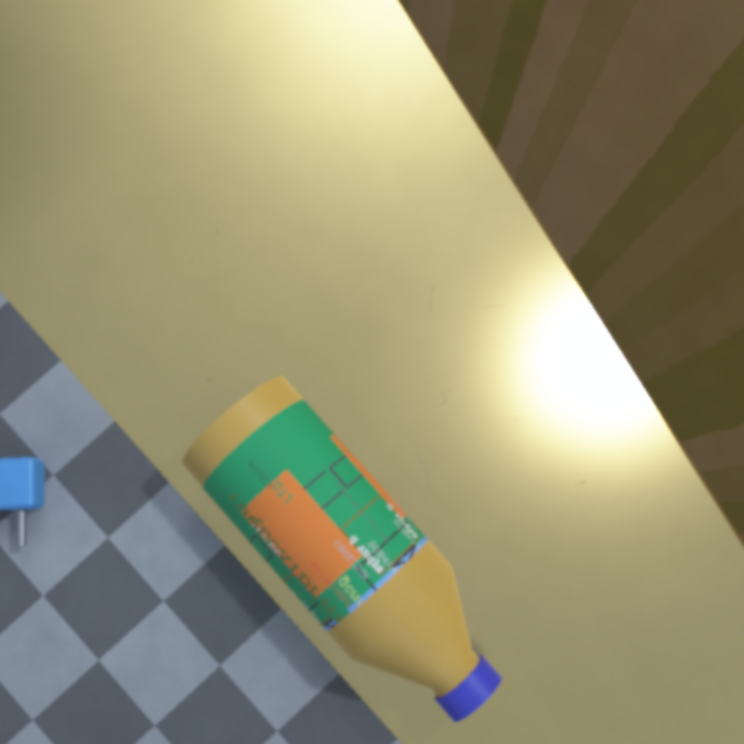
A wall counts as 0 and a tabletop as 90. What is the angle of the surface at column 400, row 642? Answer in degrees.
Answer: 57
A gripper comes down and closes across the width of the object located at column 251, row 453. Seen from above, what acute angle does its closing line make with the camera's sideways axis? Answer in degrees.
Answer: 43
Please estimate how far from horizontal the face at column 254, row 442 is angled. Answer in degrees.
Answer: 3
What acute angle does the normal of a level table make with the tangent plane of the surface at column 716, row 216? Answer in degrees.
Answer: 0
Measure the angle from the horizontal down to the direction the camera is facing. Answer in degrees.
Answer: 81
